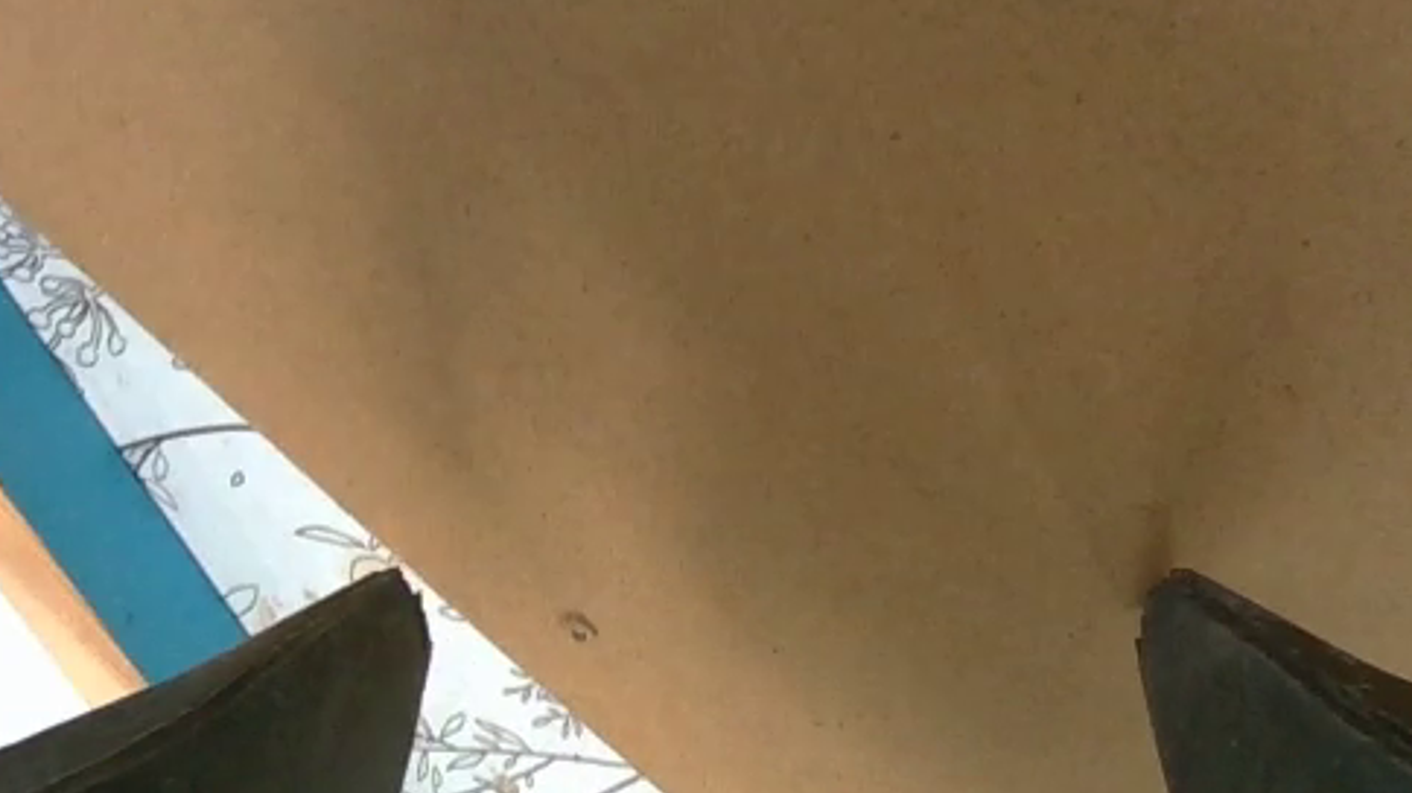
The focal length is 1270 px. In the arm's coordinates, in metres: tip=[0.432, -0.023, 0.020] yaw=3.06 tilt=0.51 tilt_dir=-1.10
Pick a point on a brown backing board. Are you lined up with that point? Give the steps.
Brown backing board: pixel (888, 185)
Spot straight below the gripper: (816, 533)
Error right in the picture ≈ 0.009 m
Error up in the picture ≈ 0.046 m
Picture right, in the arm's axes = (cos(yaw), sin(yaw)) = (cos(3.06), sin(3.06)) = (-0.997, 0.082)
Picture up, in the arm's axes = (-sin(yaw), cos(yaw)) = (-0.082, -0.997)
Move = error right * picture right + error up * picture up = 0.009 * (-0.997, 0.082) + 0.046 * (-0.082, -0.997) = (-0.013, -0.045) m
Target = tip + move = (0.432, -0.023) + (-0.013, -0.045) = (0.419, -0.068) m
Distance to move = sqrt((-0.013)^2 + (-0.045)^2) = 0.047 m
Lined up (within 0.02 m)? 0.047 >= 0.02, so no
